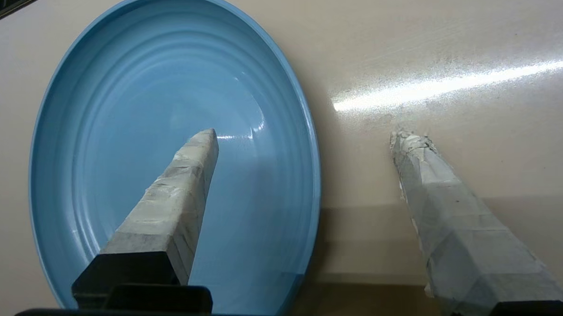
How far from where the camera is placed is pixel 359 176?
5.36 inches

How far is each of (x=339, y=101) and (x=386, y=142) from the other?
0.092 feet

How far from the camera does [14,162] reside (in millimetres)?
244

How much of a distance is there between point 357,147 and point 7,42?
0.985 feet

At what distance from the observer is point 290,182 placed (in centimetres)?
14.3

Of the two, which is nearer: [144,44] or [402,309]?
[402,309]

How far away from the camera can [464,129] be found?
0.120 metres

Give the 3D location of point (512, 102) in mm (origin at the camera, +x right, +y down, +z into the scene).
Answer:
(87, -21, 114)

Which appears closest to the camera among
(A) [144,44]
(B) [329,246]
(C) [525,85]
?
(C) [525,85]

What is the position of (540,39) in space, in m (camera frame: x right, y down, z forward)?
(0.095, -0.043, 0.111)

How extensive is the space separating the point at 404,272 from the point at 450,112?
69 mm

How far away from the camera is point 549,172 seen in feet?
0.358

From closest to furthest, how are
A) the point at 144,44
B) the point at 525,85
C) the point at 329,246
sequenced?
the point at 525,85 < the point at 329,246 < the point at 144,44

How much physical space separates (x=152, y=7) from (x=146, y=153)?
8.2 cm

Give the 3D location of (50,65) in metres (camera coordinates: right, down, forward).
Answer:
(-0.173, -0.069, 0.229)

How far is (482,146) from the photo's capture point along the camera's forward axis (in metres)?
0.117

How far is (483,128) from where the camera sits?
0.118 meters

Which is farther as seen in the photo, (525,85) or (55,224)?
(55,224)

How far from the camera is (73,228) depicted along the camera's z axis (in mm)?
203

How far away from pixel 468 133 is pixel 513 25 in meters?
0.043

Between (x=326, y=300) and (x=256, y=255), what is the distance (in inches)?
1.54

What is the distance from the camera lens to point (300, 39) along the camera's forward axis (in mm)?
148

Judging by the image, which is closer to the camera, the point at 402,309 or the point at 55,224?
the point at 402,309
